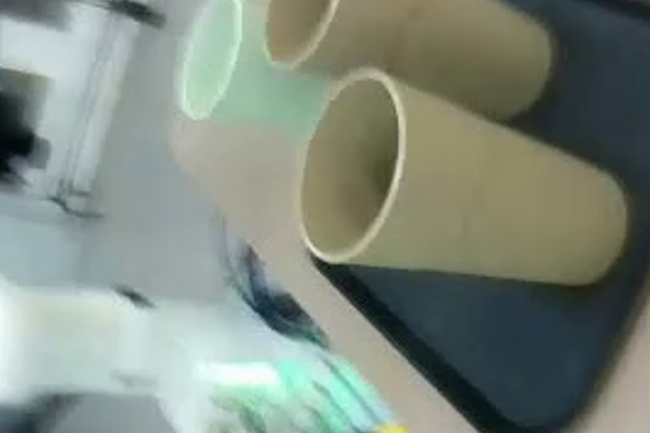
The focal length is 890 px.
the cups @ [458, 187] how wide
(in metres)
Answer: 0.07 m
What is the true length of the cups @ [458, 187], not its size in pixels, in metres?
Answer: 0.17 m
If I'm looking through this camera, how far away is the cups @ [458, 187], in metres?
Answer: 0.37 m
